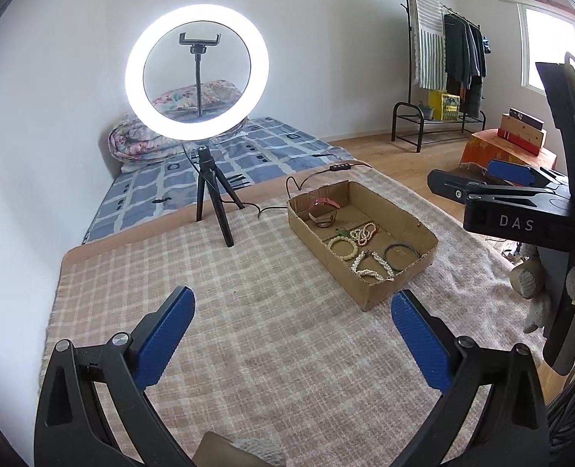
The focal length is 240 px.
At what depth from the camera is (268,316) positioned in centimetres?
33.5

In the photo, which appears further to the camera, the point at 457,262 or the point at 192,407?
the point at 457,262

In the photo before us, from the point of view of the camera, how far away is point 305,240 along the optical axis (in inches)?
17.40

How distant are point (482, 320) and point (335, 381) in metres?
0.251

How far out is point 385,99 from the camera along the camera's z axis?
72.24 inches

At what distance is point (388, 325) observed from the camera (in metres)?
0.301

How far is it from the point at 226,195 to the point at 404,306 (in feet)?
1.941

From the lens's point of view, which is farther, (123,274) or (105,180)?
(105,180)

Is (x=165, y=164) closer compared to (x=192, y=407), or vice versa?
(x=192, y=407)

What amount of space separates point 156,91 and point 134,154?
590 mm

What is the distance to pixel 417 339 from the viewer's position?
0.267 feet

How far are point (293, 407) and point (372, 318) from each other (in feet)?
0.545

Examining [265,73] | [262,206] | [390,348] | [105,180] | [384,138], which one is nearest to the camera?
[390,348]

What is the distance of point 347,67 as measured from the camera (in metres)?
1.544

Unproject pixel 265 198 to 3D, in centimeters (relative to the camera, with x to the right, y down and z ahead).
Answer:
(-5.5, -9.0, 59.9)

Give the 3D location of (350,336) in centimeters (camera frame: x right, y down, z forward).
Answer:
(8.5, 14.1, 29.6)

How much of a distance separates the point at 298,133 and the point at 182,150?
0.585m

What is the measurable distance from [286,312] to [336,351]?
0.311ft

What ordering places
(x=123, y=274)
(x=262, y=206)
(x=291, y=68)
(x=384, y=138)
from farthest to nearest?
(x=384, y=138) → (x=291, y=68) → (x=262, y=206) → (x=123, y=274)

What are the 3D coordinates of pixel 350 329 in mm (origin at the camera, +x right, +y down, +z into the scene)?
(86, 134, 305)

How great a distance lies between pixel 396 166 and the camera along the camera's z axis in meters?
1.454

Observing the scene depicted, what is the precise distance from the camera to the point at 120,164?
105.0 cm

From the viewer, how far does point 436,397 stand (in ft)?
0.663
